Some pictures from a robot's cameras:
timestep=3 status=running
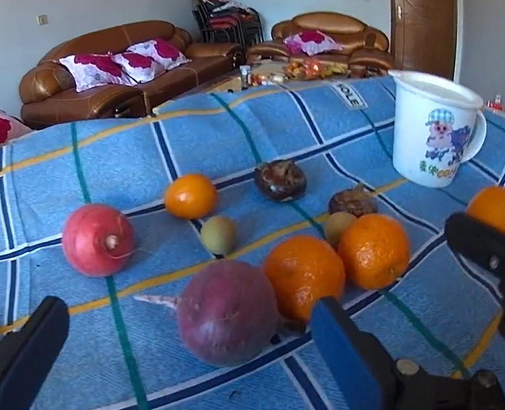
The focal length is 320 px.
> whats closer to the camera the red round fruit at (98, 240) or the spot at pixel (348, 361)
spot at pixel (348, 361)
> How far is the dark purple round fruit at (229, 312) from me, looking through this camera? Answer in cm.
13.0
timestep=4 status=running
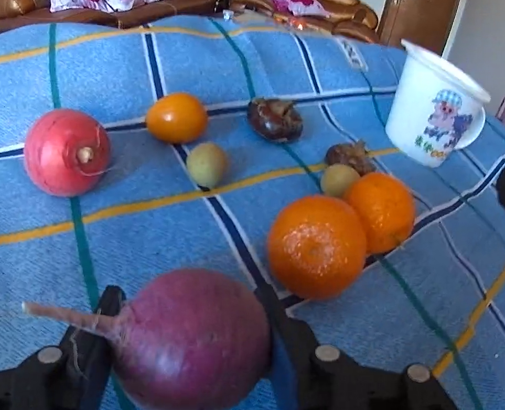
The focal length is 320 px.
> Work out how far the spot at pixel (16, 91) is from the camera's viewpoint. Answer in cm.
17.3
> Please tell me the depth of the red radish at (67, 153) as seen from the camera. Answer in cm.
13.8
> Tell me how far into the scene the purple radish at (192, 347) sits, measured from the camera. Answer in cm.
7.3
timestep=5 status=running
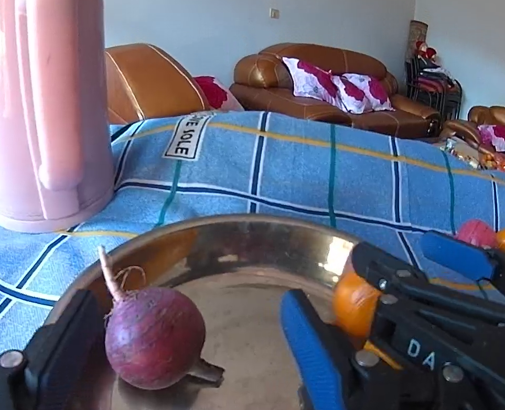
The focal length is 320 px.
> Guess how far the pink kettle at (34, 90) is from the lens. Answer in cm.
13.8
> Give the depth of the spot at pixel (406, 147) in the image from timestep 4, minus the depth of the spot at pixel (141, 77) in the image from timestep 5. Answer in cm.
-78.2
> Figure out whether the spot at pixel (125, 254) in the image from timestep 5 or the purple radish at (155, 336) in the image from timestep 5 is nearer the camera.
purple radish at (155, 336) in the image from timestep 5
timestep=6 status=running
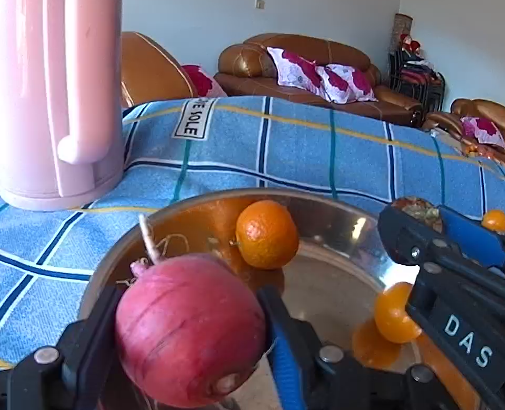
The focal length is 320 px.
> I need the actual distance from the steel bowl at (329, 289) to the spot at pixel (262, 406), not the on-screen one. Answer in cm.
10.0
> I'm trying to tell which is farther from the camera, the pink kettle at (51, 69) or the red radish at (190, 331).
pink kettle
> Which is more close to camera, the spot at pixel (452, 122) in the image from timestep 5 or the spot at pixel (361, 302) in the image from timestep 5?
spot at pixel (361, 302) in the image from timestep 5
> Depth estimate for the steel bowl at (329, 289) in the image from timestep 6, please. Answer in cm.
21.6
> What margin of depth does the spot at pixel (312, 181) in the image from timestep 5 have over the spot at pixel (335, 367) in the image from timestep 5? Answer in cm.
24.4
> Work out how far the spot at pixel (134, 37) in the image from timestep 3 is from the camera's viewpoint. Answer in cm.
257.8
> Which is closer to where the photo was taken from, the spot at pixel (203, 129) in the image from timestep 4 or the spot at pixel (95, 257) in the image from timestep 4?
spot at pixel (95, 257) in the image from timestep 4
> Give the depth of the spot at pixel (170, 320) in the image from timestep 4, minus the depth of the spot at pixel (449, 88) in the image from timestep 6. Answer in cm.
-335.1
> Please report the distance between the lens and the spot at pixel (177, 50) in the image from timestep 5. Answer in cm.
217.2
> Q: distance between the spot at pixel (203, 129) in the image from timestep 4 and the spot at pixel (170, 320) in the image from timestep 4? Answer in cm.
16.0
